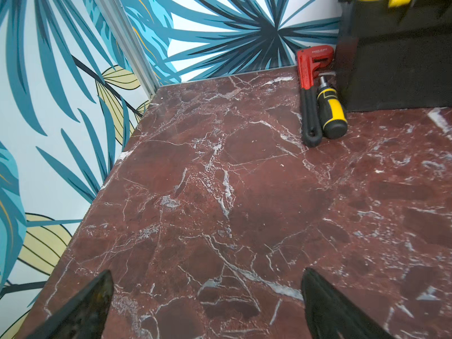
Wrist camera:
[request] Check the distance from my fingertips to the toolbox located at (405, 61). [millimetres] No need to be exact. Number only.
[reply] 289
